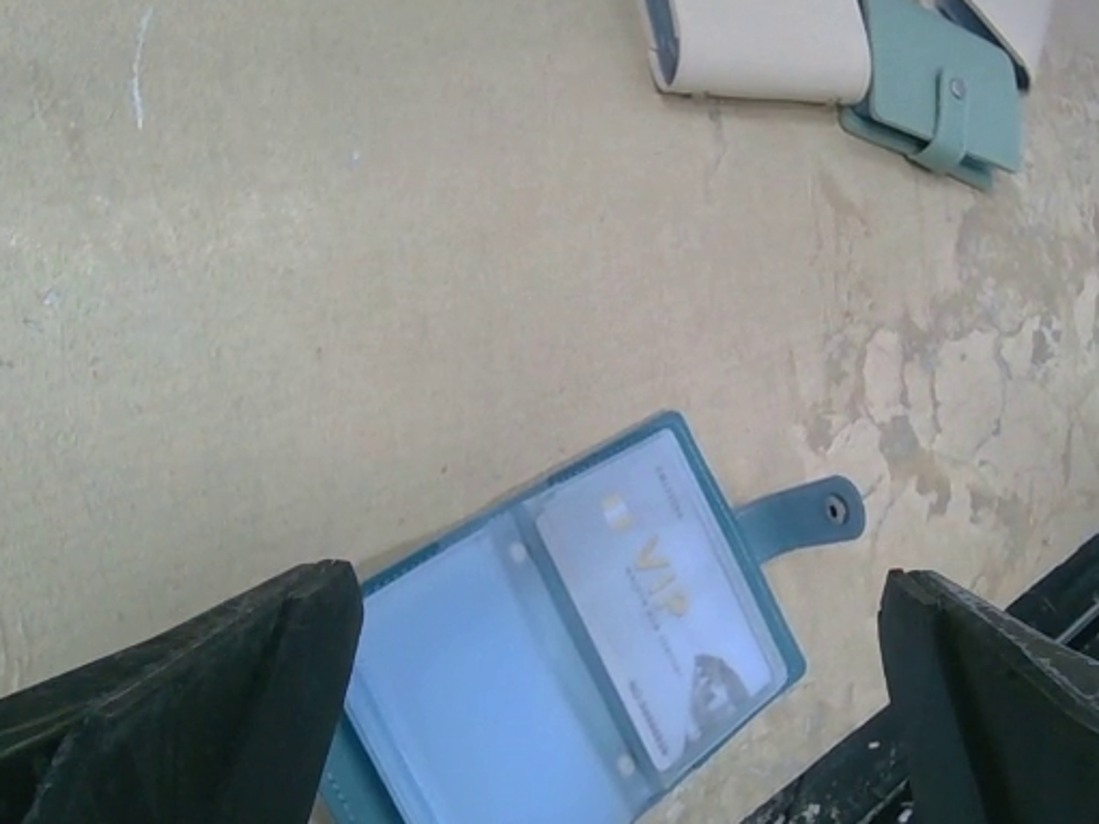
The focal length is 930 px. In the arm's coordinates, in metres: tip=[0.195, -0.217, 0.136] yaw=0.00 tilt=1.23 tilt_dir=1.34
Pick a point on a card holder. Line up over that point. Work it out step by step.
Card holder: at (749, 13)
Going straight down, the gripper lands at: (391, 642)
Gap right in the picture ~ 0.109 m
Gap up in the picture ~ 0.241 m
Picture right, in the arm's axes = (cos(yaw), sin(yaw)) = (cos(0.00), sin(0.00)) = (1.000, 0.000)
Picture up, in the arm's axes = (-sin(yaw), cos(yaw)) = (0.000, 1.000)
Move = gap right * picture right + gap up * picture up = 0.109 * (1.000, 0.000) + 0.241 * (0.000, 1.000) = (0.109, 0.241) m
Target = tip + move = (0.195, -0.217) + (0.109, 0.241) = (0.304, 0.024) m
Length of the move = sqrt(0.109**2 + 0.241**2) = 0.265 m
Lined up before the move (within 0.02 m)? 0.265 >= 0.02, so no
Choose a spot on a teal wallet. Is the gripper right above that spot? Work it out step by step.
Teal wallet: at (938, 106)
Going straight down, the gripper lands at: (391, 642)
Gap right in the picture ~ 0.223 m
Gap up in the picture ~ 0.251 m
Picture right, in the arm's axes = (cos(yaw), sin(yaw)) = (cos(0.00), sin(0.00)) = (1.000, 0.000)
Picture up, in the arm's axes = (-sin(yaw), cos(yaw)) = (0.000, 1.000)
Move = gap right * picture right + gap up * picture up = 0.223 * (1.000, 0.000) + 0.251 * (0.000, 1.000) = (0.223, 0.251) m
Target = tip + move = (0.195, -0.217) + (0.223, 0.251) = (0.418, 0.034) m
Length of the move = sqrt(0.223**2 + 0.251**2) = 0.336 m
Lined up (within 0.02 m)? 0.336 >= 0.02, so no
